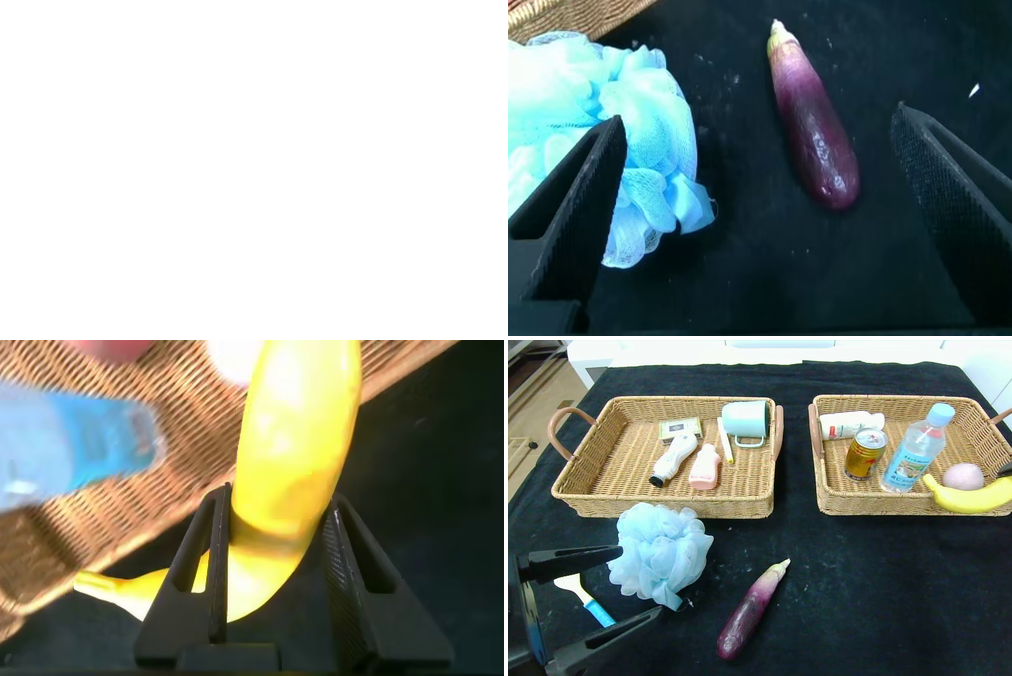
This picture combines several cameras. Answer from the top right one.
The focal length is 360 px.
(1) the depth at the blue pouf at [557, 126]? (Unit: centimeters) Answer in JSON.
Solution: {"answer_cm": 16.6}
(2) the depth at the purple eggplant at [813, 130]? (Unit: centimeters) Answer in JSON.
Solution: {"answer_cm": 26.2}
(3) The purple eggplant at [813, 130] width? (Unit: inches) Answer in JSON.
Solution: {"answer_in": 1.5}
